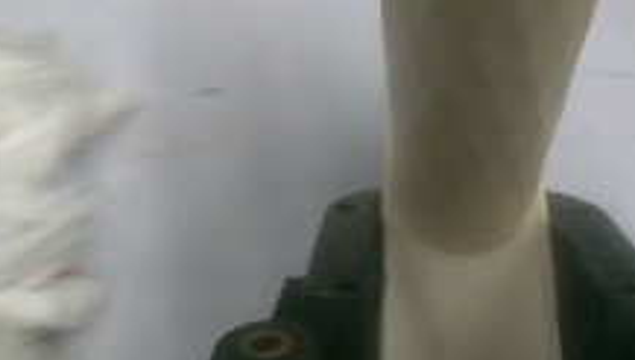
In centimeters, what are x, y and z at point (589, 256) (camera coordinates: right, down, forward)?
(3.7, 1.0, 8.2)

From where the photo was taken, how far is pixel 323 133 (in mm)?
194

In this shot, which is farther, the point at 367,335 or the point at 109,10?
the point at 109,10

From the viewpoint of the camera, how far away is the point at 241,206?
174 millimetres

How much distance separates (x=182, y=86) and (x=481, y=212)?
4.60 inches

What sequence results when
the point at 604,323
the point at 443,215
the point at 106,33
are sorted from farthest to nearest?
the point at 106,33 > the point at 443,215 > the point at 604,323

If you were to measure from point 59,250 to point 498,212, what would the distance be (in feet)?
0.348

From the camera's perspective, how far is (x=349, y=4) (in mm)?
223

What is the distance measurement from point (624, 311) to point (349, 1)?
0.172 m

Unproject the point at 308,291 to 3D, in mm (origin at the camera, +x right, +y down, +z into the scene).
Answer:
(-1, 14, 80)

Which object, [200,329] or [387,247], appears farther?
[200,329]

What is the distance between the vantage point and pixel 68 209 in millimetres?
159

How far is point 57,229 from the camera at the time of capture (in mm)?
156

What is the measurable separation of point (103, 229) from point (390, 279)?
9.0 centimetres

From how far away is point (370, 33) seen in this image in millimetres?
220

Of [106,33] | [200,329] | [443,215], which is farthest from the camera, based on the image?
[106,33]

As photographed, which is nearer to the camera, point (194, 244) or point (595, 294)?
point (595, 294)

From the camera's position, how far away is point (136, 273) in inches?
6.18

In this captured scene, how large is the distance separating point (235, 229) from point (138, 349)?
0.039 meters

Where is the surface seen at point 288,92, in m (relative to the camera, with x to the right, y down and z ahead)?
(-0.008, -0.026, 0.197)

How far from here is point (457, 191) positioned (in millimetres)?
89

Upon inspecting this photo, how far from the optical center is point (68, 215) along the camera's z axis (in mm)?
158
